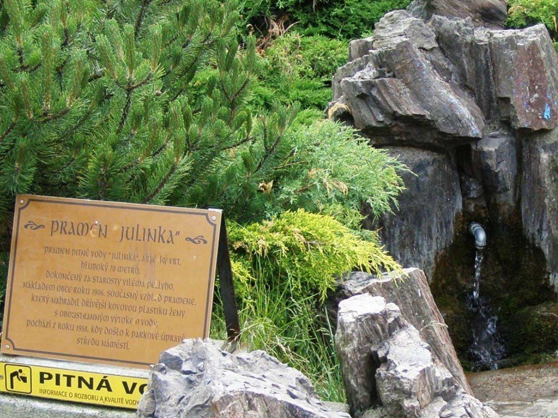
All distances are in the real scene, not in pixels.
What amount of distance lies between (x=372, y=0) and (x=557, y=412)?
5139mm

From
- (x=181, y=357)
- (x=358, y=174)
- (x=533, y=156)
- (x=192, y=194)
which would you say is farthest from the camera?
(x=533, y=156)

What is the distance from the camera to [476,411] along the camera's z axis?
4099 millimetres

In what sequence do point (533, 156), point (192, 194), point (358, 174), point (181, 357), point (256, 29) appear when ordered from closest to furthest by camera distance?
point (181, 357)
point (192, 194)
point (358, 174)
point (533, 156)
point (256, 29)

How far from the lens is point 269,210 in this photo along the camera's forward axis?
18.0 feet

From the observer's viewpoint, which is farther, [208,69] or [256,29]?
[256,29]

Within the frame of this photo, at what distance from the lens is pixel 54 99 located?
425 centimetres

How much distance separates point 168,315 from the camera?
4.33 meters

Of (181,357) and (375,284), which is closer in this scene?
(181,357)

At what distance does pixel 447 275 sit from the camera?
27.5ft

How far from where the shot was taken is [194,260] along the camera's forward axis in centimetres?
430

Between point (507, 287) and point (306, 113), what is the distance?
99.1 inches

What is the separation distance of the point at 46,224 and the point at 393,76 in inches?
157

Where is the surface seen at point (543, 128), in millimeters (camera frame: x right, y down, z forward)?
(2277, -703, 8045)

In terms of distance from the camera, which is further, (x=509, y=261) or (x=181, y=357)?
(x=509, y=261)

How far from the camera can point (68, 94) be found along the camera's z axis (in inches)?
167

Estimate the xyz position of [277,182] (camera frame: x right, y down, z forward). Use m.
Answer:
(0.00, -0.15, 5.66)

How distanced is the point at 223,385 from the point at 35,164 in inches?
67.0

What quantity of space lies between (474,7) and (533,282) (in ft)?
8.33

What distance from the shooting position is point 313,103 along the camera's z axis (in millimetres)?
8614

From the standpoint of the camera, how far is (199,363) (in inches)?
150

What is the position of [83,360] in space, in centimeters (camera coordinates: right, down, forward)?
(-90, 71, 447)

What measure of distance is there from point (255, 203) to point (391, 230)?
2907 mm
